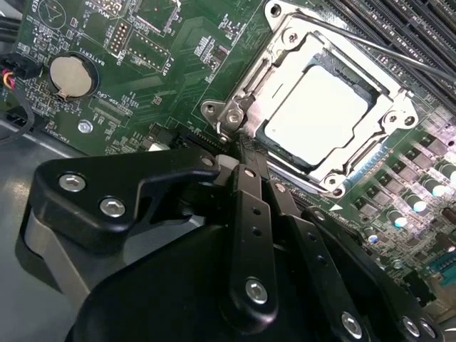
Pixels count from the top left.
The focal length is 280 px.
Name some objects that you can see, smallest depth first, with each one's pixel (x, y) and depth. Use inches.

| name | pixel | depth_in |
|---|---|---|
| black memory slot | [360, 28] | 5.1 |
| black memory slot | [422, 34] | 5.2 |
| green motherboard | [155, 61] | 5.5 |
| cylindrical capacitor | [449, 170] | 6.4 |
| cylindrical capacitor | [434, 187] | 6.5 |
| cylindrical capacitor | [416, 203] | 6.7 |
| cylindrical capacitor | [397, 219] | 6.9 |
| cylindrical capacitor | [448, 213] | 7.0 |
| cylindrical capacitor | [370, 235] | 7.2 |
| cylindrical capacitor | [443, 241] | 7.4 |

